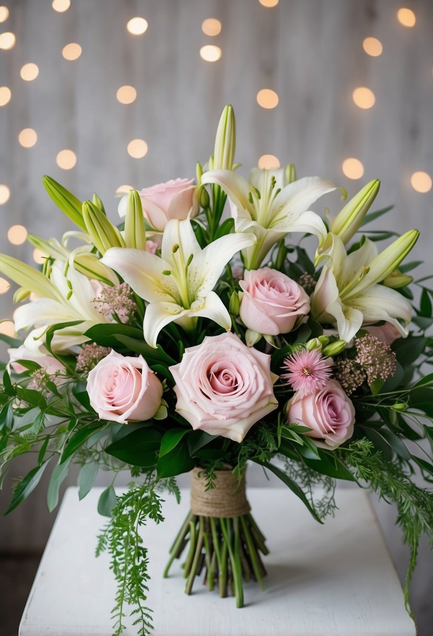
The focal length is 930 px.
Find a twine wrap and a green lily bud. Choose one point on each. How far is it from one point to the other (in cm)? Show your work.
Twine wrap: at (218, 495), depth ≈ 97.4 cm
Green lily bud: at (355, 212), depth ≈ 89.9 cm
Gap across the image ≈ 31.8 cm
Depth gap = 97.4 − 89.9 = 7.5 cm
Total distance = √(gap across the image² + depth gap²) = √(31.8² + 7.5²) = 32.7 cm
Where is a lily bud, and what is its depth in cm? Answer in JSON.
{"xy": [225, 140], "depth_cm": 91.9}
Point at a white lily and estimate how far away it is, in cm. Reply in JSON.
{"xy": [177, 277], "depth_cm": 87.6}
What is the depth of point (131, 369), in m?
0.84
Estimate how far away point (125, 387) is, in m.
0.83
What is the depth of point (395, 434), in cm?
91.4
